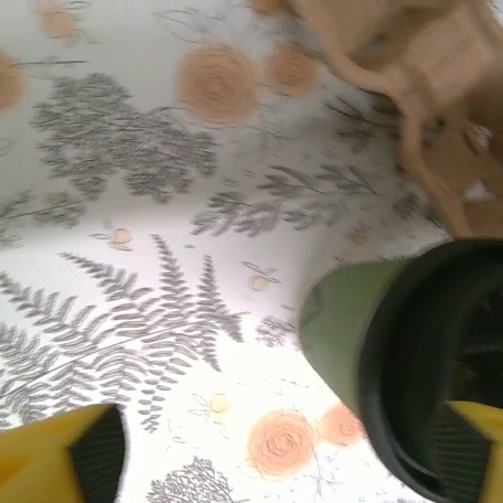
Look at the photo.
Vertically in the frame, which direction is the green cup from the brown pulp carrier tray @ column 500, row 94: down or up?
Down.

As seen from the wrist camera, should the brown pulp carrier tray @ column 500, row 94 be pushed left or right so that it lines up with the gripper?
Left.

If the gripper stays perfectly still, does the green cup have to move to the right to line up with it?
No.

The green cup is where the brown pulp carrier tray @ column 500, row 94 needs to go. Does it have to move closer to the camera or farther from the camera?
Closer.

